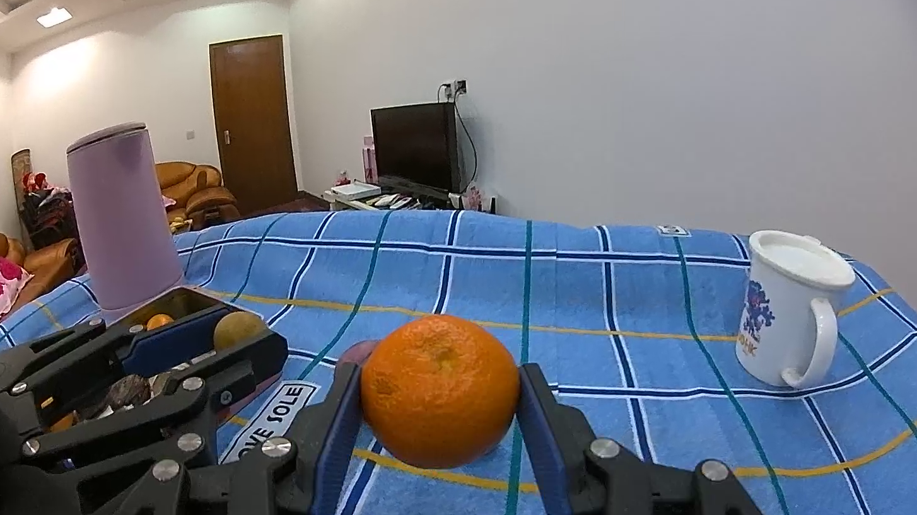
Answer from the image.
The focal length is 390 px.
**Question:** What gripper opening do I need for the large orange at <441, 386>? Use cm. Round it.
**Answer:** 4

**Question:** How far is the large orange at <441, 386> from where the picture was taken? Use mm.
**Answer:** 97

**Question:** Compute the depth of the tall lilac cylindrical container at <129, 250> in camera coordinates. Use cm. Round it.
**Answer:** 36

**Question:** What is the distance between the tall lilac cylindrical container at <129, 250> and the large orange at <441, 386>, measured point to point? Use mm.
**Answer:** 455

